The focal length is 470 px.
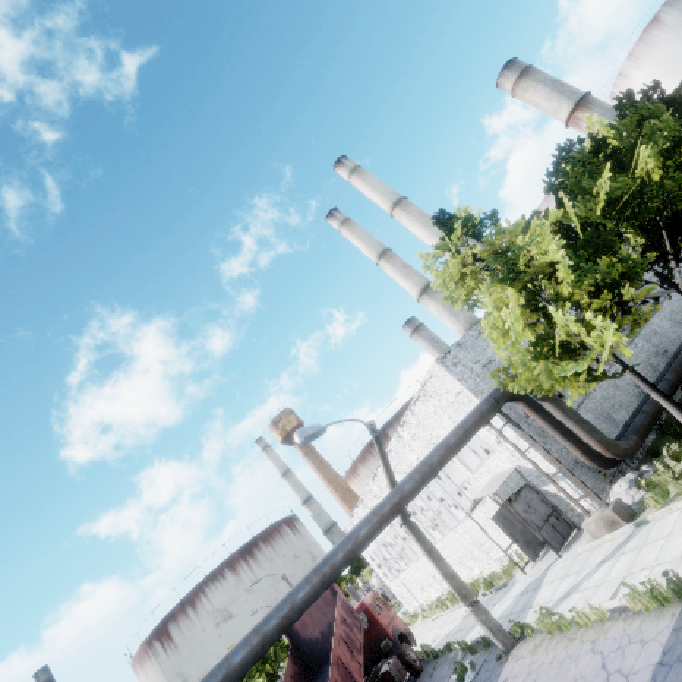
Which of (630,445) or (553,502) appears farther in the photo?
(553,502)

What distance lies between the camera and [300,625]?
22.4 metres

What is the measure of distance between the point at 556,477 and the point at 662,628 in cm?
892

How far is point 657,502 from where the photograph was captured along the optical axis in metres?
13.8

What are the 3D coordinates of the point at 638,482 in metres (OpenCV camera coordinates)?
(9.41, 4.33, 15.38)

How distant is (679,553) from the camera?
10844 millimetres

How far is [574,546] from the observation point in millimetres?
17604

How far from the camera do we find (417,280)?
157 feet

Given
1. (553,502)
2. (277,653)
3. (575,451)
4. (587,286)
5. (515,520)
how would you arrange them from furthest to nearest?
1. (277,653)
2. (515,520)
3. (553,502)
4. (575,451)
5. (587,286)

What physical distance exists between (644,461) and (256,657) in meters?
15.0

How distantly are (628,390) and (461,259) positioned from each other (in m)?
11.4

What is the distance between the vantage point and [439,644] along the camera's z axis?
23842 millimetres

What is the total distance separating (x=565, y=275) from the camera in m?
13.0

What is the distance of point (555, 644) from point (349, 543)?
574 centimetres

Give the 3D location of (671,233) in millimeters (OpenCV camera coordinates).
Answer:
(10496, -3487, 14598)

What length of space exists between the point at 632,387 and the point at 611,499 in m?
6.26

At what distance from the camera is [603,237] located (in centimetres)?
1331

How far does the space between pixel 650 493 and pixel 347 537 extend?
9.53 meters

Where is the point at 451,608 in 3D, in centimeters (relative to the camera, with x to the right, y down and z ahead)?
(606, 1427, 2726)

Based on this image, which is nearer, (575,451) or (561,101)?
(575,451)

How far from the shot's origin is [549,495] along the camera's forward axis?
18963 mm

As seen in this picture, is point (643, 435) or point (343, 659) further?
point (343, 659)

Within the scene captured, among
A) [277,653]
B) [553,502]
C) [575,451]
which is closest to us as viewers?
[575,451]
